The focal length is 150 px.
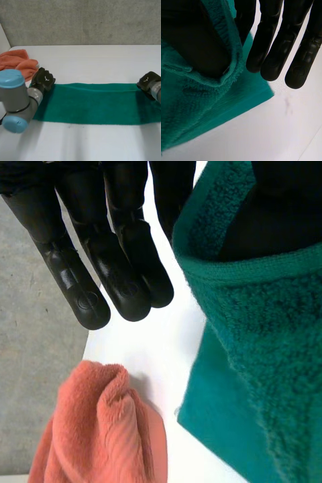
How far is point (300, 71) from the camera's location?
110 millimetres

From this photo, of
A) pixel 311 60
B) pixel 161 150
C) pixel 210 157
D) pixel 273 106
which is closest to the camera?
pixel 311 60

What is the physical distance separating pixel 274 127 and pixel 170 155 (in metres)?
0.17

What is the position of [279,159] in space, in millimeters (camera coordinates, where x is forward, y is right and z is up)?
(250, 64, -133)

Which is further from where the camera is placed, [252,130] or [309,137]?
[309,137]

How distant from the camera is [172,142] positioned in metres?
0.15

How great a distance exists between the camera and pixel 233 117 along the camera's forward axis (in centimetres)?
20.4

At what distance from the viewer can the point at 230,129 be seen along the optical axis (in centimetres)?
19.7

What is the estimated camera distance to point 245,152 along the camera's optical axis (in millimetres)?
206

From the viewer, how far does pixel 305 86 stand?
1.178 ft

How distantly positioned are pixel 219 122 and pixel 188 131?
0.04 meters

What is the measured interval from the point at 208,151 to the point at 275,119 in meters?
0.13

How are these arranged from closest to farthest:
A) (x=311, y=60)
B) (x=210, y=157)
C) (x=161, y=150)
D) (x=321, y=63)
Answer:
(x=311, y=60)
(x=161, y=150)
(x=210, y=157)
(x=321, y=63)

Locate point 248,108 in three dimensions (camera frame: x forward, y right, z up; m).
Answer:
(0.224, 0.010, -0.041)

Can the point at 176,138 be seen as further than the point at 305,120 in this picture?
No

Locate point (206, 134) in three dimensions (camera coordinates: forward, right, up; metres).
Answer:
(0.175, -0.040, -0.062)

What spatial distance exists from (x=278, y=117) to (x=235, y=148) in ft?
0.35

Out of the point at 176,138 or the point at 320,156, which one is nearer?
the point at 176,138

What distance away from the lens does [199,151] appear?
0.547 feet

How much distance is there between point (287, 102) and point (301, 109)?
0.184ft

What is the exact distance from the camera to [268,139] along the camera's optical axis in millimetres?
241

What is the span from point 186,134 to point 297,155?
0.748 ft

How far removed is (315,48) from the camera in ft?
0.37
